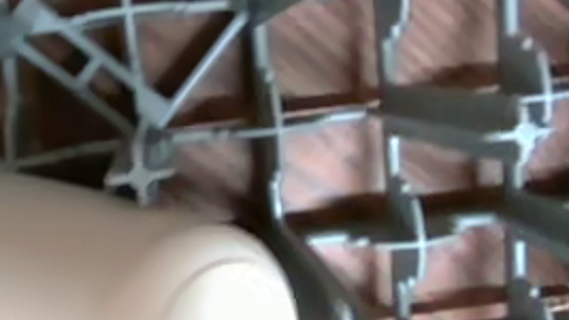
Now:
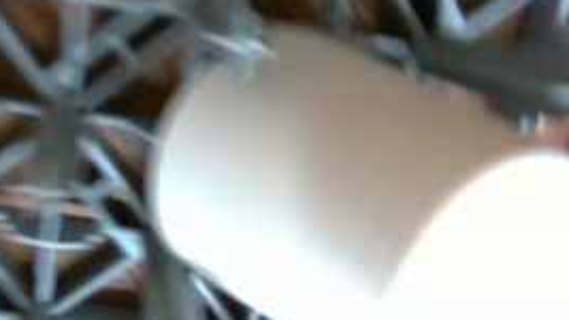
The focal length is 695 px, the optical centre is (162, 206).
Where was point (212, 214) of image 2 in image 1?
out of view
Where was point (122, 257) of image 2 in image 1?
out of view
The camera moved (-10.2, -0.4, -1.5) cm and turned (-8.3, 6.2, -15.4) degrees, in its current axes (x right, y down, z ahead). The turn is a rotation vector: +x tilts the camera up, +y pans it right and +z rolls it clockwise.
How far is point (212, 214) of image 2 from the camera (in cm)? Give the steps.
Same point in image 1: out of view, so can't triangulate
Depth by eye ≈ 16.6 cm
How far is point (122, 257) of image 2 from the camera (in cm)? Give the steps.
Same point in image 1: out of view, so can't triangulate
Depth by eye ≈ 23.7 cm
